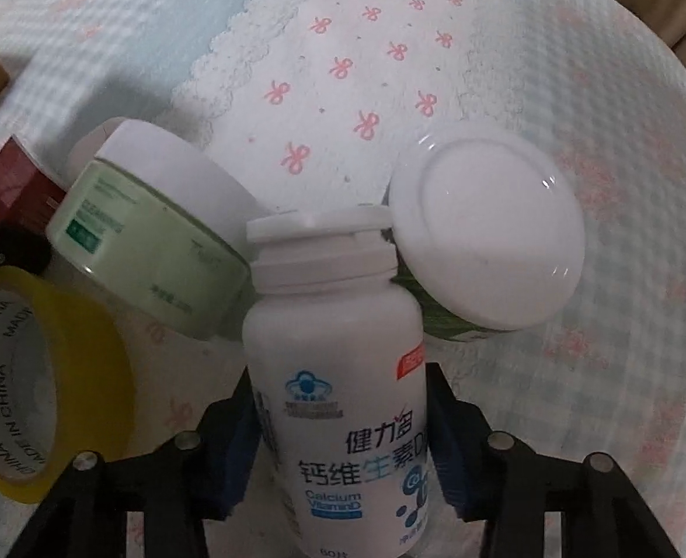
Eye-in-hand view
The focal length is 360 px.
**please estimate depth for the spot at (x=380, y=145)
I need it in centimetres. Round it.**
14 centimetres

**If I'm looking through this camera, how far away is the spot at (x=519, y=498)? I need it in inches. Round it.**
2 inches

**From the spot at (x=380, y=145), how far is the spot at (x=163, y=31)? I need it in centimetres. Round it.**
15 centimetres

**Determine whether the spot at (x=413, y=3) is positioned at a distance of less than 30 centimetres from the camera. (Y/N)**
Y

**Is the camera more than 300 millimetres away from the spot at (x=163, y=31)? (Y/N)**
N

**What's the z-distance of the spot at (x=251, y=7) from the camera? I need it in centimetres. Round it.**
16 centimetres

